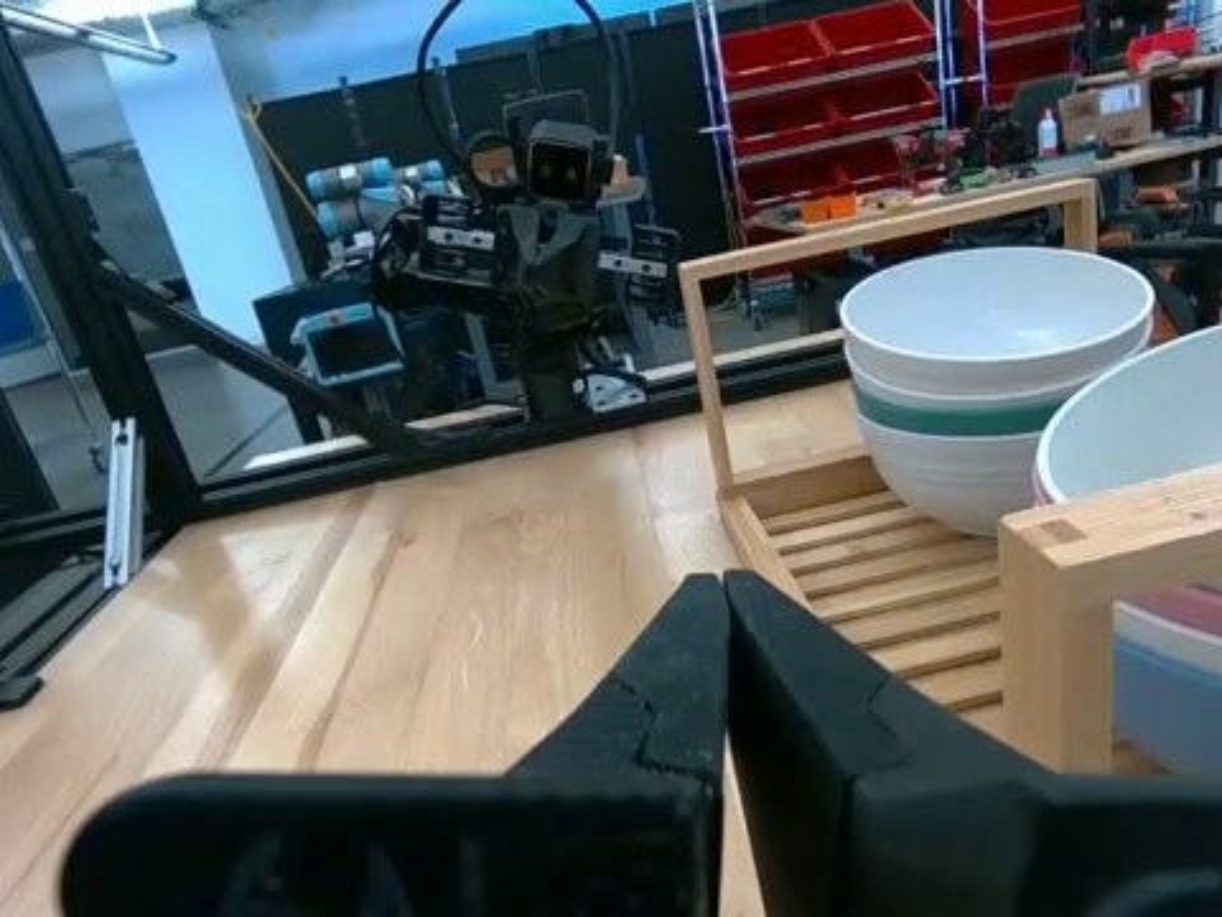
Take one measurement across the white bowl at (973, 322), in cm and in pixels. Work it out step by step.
Real size ≈ 14.3 cm
Edges: (846, 338), (1152, 304)
Size in the image = sqrt((1152 - 846)^2 + (338 - 304)^2) = 308 px
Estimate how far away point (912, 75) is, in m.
3.800
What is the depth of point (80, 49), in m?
3.908
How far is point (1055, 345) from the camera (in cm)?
44.6
